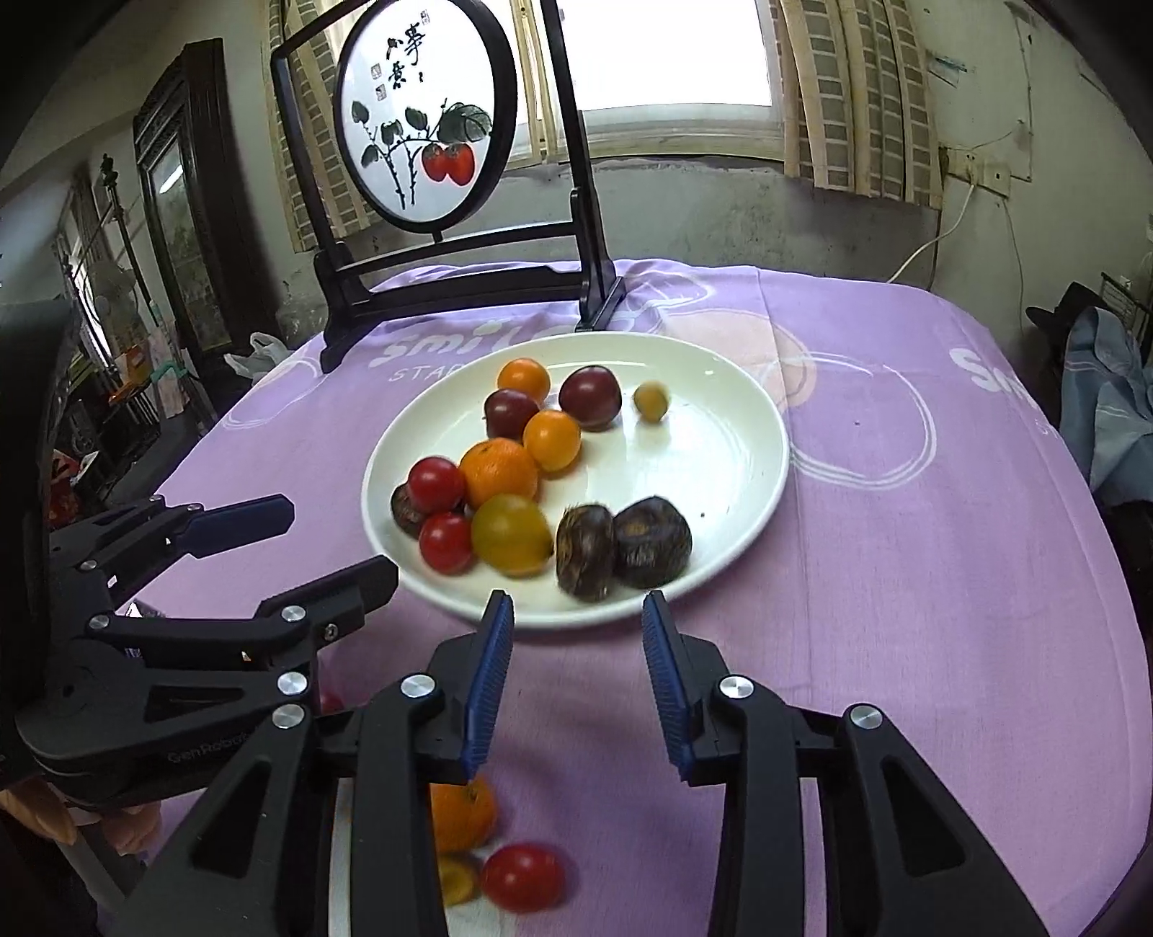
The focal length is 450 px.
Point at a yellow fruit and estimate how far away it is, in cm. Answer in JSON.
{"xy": [510, 528], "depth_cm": 20.2}
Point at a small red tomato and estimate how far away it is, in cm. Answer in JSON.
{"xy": [434, 479], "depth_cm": 21.2}
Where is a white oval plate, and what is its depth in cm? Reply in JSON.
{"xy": [714, 457], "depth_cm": 25.7}
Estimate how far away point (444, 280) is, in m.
0.45
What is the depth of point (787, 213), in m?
0.75
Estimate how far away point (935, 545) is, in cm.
18.5
